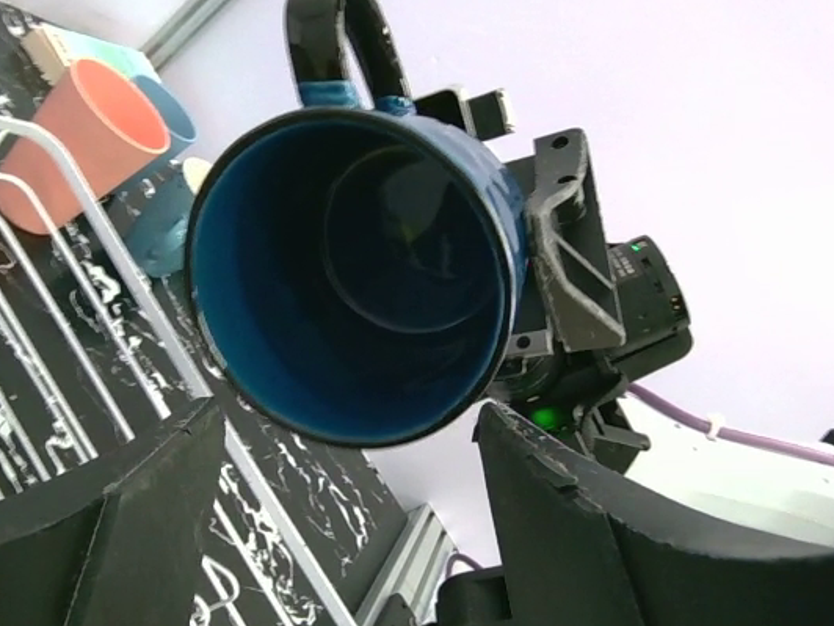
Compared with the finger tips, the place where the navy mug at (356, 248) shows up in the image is higher.
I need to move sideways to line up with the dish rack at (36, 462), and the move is 203 millimeters left.
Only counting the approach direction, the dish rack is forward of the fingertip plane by 106 millimeters.
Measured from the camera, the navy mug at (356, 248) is 206 millimeters away.
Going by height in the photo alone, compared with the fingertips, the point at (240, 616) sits lower.
